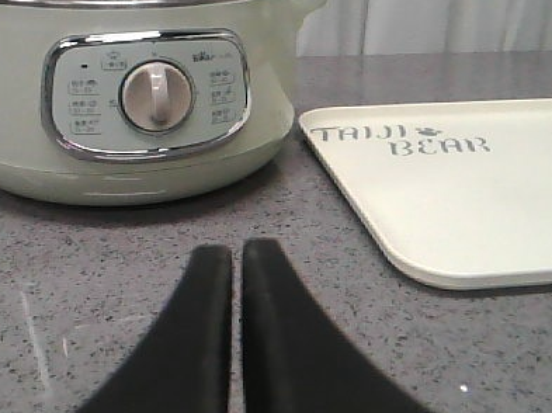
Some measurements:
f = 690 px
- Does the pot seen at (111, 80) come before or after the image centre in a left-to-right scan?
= before
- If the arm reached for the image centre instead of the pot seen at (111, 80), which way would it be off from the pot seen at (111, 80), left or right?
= right
